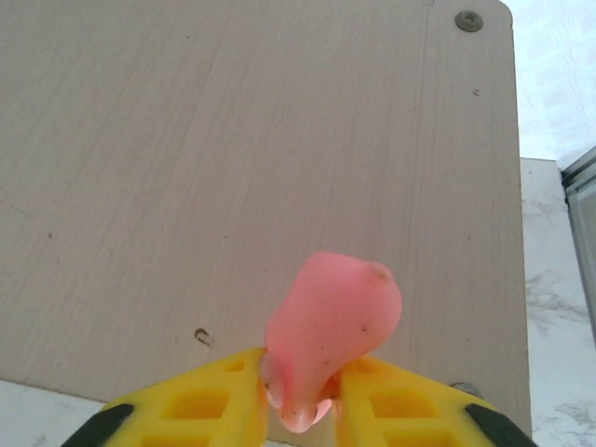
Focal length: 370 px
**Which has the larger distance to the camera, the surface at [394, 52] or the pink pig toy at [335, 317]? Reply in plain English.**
Of the surface at [394, 52] and the pink pig toy at [335, 317], the one sitting further away is the surface at [394, 52].

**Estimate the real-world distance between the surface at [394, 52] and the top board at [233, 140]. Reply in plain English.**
The 3D distance between the surface at [394, 52] and the top board at [233, 140] comes to 8.0 cm.

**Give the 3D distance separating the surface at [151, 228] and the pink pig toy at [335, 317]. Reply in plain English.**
Going straight from the surface at [151, 228] to the pink pig toy at [335, 317] covers 7.3 cm.

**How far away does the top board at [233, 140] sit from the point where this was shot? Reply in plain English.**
The scene depth at the top board at [233, 140] is 13.7 cm.

